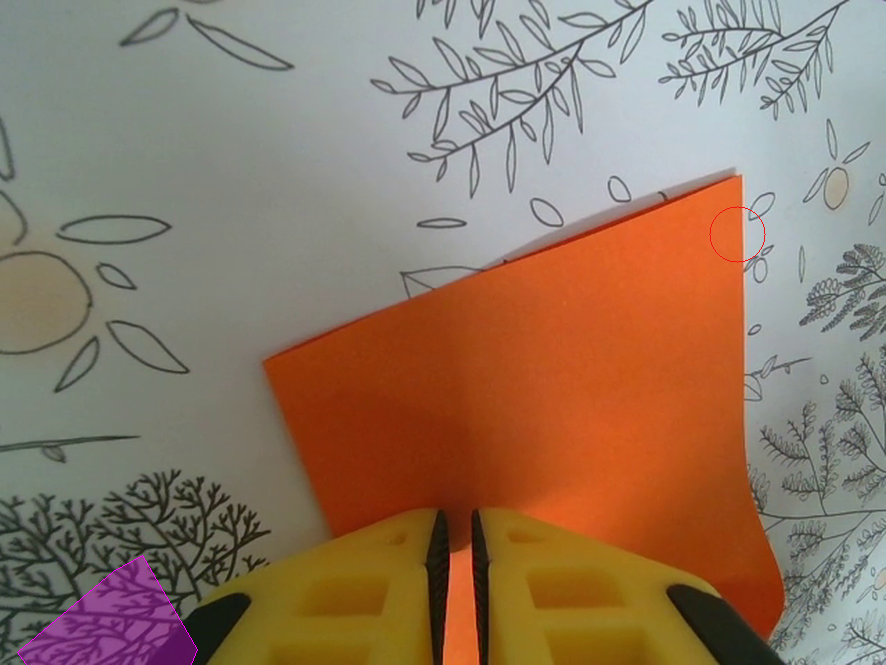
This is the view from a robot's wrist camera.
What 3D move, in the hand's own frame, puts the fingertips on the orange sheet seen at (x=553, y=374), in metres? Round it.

0.02 right, 0.02 up and 0.01 forward

